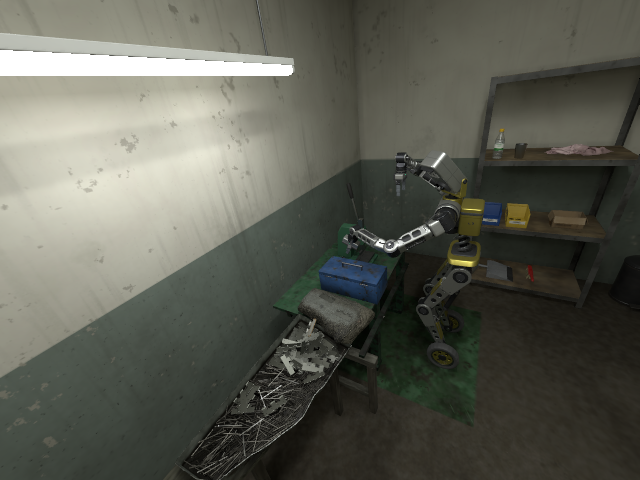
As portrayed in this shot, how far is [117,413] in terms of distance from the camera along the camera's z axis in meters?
1.165

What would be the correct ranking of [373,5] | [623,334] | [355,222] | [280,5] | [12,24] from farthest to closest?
[355,222], [373,5], [623,334], [280,5], [12,24]

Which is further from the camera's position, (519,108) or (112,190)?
(519,108)

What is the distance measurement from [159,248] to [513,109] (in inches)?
109.73

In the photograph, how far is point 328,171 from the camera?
2460 millimetres

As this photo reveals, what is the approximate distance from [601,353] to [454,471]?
141.2 cm

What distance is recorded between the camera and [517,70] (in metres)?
2.072

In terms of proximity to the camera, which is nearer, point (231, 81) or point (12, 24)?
point (12, 24)

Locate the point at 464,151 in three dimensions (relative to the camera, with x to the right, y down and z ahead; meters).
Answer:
(1.376, -0.843, 2.502)

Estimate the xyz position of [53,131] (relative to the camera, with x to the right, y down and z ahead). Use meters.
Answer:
(-0.886, -0.361, 0.873)

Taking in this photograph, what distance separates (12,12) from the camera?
0.768 metres

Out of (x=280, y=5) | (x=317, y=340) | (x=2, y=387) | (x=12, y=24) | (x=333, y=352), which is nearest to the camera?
(x=12, y=24)

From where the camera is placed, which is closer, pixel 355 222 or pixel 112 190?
pixel 112 190

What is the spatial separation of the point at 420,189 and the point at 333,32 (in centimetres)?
168.3

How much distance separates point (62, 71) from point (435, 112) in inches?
103.99

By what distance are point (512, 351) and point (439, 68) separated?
2389 mm

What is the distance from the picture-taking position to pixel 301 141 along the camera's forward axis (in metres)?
2.041

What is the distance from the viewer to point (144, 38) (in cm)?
105.8

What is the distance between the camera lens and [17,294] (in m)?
0.854

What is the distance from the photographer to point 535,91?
2.075m

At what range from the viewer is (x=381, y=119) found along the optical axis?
8.998ft

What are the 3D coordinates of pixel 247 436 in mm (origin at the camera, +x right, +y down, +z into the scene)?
(-288, 781, 1045)

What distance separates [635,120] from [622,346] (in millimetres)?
1620
